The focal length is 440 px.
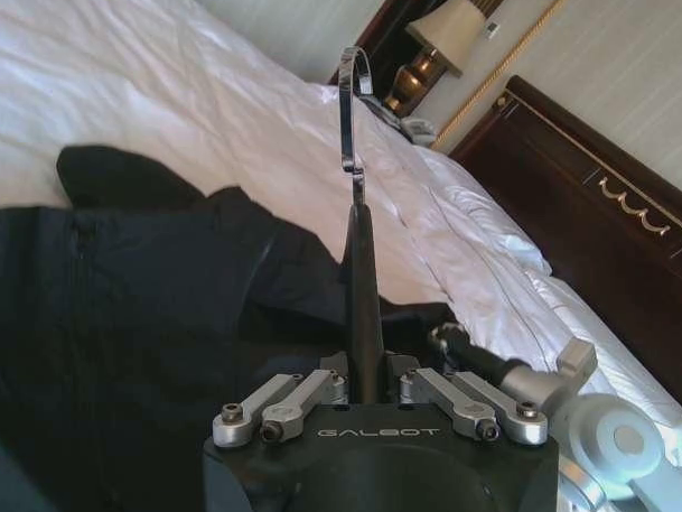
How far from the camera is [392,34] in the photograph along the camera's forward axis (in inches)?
145.59

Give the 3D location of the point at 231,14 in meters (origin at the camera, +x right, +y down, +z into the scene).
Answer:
(-0.827, -1.826, 3.350)

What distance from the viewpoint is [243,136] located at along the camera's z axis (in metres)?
0.94

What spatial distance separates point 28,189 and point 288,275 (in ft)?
0.96

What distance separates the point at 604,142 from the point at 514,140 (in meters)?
0.46

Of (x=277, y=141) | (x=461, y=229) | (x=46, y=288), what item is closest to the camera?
(x=46, y=288)

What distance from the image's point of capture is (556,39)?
2350mm

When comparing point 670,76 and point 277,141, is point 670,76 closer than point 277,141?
No

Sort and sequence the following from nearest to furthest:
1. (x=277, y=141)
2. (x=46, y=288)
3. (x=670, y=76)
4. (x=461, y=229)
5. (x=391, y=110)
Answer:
(x=46, y=288) < (x=277, y=141) < (x=461, y=229) < (x=670, y=76) < (x=391, y=110)

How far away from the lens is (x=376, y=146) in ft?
5.07

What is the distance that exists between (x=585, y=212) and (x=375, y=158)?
1084mm

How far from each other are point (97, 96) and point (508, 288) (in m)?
1.01

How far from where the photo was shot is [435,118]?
9.390 feet

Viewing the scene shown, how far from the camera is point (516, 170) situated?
2264mm

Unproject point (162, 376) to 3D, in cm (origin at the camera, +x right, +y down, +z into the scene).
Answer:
(-16.0, 10.9, 39.4)

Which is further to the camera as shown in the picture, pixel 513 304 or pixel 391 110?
pixel 391 110

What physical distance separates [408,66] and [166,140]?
2.37 meters

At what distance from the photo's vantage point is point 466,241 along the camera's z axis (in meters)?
1.28

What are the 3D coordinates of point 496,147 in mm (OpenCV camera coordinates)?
(840, -586, 2390)

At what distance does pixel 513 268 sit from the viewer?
1.36m

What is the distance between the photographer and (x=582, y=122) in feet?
6.69

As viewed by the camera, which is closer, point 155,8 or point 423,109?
point 155,8

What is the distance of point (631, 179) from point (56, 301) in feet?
6.88
